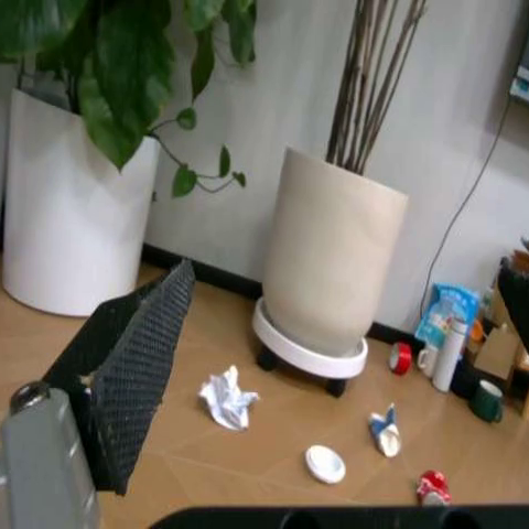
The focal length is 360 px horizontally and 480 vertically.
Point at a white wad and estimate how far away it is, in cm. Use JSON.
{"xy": [226, 398], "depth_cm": 83.9}
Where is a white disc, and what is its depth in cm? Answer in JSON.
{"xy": [323, 464], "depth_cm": 81.8}
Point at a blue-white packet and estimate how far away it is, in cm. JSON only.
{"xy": [385, 433], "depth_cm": 94.9}
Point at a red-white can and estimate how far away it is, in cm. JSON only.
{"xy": [434, 485], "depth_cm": 84.7}
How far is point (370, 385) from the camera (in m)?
1.238
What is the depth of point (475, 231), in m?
1.581
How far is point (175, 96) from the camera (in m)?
1.357
